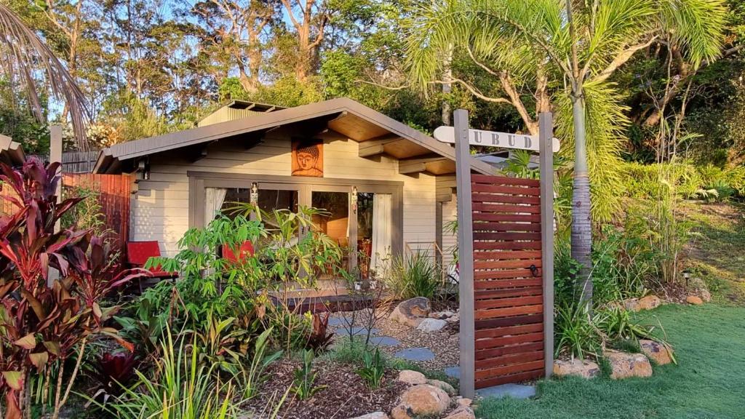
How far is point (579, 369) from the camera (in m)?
4.266
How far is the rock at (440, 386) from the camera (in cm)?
379.8
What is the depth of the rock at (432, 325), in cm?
589.5
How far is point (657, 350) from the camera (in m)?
4.691
